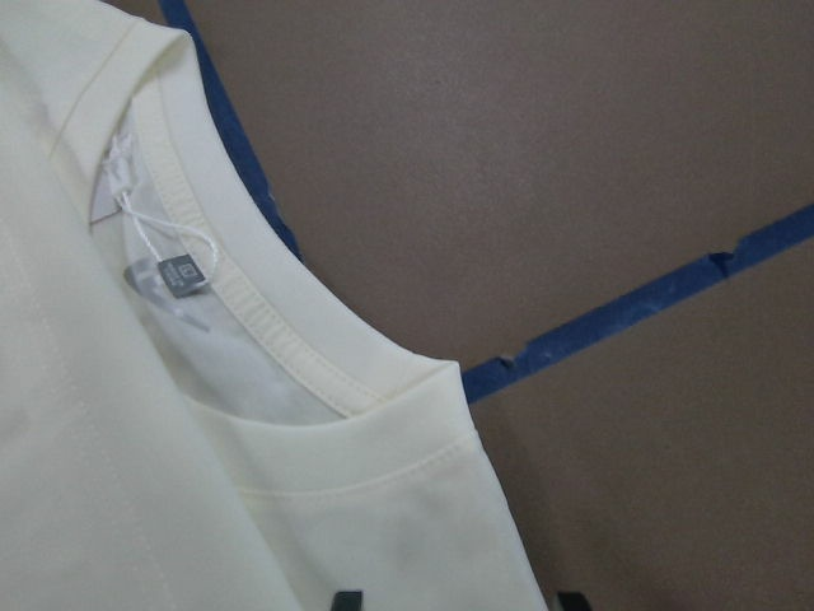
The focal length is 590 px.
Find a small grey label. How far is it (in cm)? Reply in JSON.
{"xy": [182, 276], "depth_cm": 20.7}
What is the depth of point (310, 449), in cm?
18.3
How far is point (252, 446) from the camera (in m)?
0.18
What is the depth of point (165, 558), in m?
0.17
